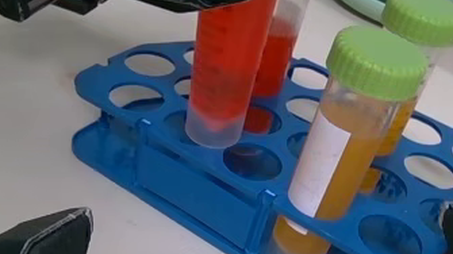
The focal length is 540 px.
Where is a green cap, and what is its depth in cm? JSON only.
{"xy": [372, 61], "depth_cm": 18.2}
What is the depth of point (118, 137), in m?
0.31
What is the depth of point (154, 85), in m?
0.28
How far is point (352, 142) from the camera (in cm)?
20.0
